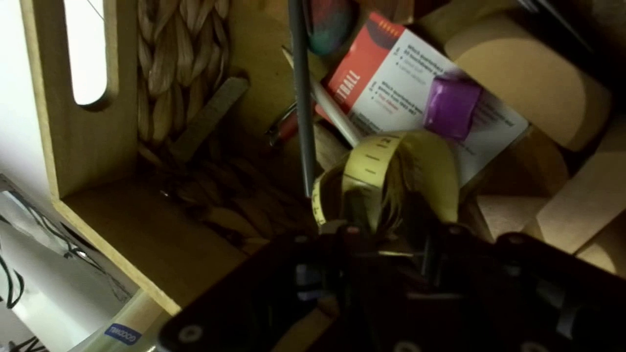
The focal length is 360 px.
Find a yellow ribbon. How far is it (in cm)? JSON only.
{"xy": [372, 158], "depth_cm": 15.2}
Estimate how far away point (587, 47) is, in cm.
13.7
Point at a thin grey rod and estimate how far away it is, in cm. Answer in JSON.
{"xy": [301, 98], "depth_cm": 18.8}
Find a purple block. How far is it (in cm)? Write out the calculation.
Location: (452, 108)
Opposite edges: (427, 97), (475, 114)
Apparent size = √((475 − 427)² + (114 − 97)²) = 51 px
Physical size ≈ 2.2 cm
Distance from the camera = focal length × physical size ÷ apparent size = 360 × 2.2 ÷ 51 = 15.5 cm
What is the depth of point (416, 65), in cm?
17.4
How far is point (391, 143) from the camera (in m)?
0.15
